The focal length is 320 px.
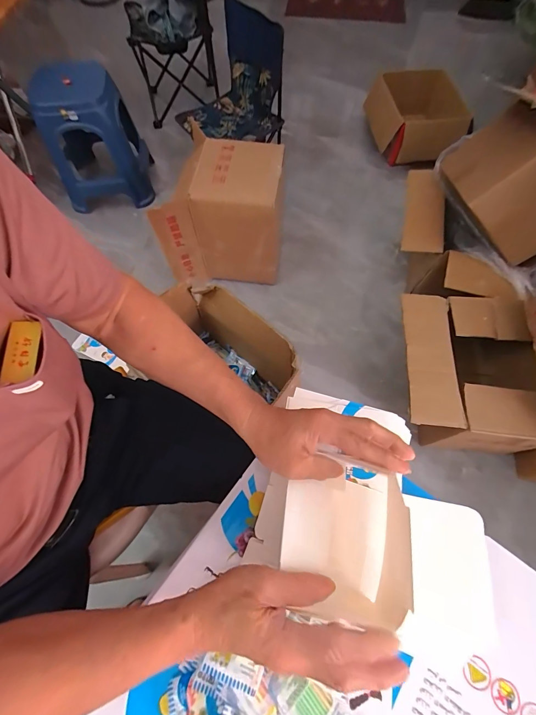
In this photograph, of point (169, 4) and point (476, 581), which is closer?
point (476, 581)

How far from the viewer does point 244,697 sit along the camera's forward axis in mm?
325

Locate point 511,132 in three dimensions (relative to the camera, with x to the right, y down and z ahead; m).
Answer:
(0.610, -0.563, 0.795)

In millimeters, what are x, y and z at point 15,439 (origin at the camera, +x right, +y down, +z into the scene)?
(-211, 68, 265)

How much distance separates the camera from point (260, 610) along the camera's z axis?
0.856ft

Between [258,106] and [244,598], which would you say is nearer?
[244,598]

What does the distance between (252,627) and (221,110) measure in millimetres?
1603

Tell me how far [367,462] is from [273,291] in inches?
38.23

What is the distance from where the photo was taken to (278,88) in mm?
1091

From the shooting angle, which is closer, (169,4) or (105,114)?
(105,114)

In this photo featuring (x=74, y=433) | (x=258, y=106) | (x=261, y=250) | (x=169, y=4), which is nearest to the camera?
(x=74, y=433)

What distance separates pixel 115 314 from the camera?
359 mm

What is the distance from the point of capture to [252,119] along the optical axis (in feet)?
4.077

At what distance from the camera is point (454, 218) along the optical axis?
1.041 metres

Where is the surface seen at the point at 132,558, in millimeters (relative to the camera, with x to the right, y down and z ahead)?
(-349, 517, 818)

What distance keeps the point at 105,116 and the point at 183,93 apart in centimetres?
68.0

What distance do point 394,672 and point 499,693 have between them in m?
0.240

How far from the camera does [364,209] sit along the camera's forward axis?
4.548 feet

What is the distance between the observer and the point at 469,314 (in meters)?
0.883

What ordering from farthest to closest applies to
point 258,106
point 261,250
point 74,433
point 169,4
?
1. point 169,4
2. point 258,106
3. point 261,250
4. point 74,433

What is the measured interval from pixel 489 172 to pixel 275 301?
2.317ft

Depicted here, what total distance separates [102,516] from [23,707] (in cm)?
23.9

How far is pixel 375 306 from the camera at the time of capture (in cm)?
117.4
